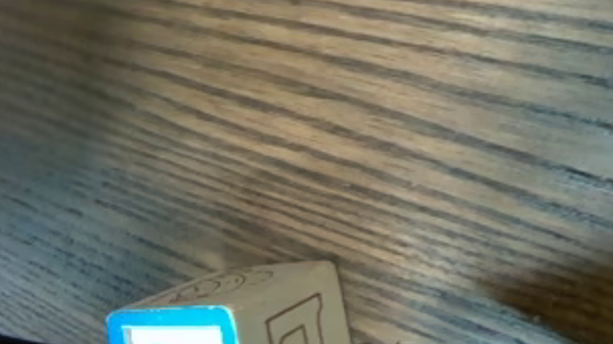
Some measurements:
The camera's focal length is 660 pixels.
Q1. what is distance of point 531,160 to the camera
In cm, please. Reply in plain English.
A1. Depth: 10.4 centimeters.

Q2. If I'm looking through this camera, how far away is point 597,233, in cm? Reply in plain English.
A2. Close to 9.9 centimeters.

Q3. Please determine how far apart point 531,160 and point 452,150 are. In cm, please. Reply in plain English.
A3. My estimate is 1.4 centimeters.

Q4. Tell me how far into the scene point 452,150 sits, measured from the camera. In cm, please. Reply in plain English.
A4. Approximately 11.1 centimeters.

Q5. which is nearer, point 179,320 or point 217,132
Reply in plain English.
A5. Point 179,320 sits closer.

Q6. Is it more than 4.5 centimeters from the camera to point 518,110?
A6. yes

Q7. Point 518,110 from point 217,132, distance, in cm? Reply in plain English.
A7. Close to 6.5 centimeters.

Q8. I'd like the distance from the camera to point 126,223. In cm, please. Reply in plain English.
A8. 16.1 centimeters, roughly.

